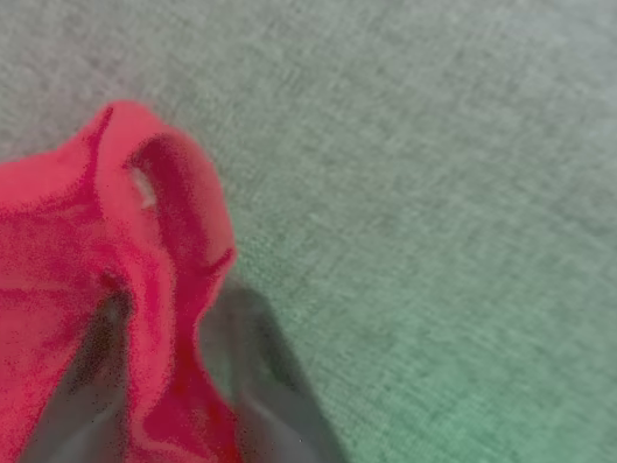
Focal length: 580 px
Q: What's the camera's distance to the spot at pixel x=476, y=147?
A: About 10.7 cm.
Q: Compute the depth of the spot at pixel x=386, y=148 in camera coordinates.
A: Depth: 10.2 cm.
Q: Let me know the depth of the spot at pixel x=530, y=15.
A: Depth: 10.6 cm.
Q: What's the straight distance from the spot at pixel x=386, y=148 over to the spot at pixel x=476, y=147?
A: Just about 1.6 cm.
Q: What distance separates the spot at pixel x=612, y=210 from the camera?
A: Depth: 10.8 cm.
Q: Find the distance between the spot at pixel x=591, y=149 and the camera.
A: I'd estimate 10.8 cm.
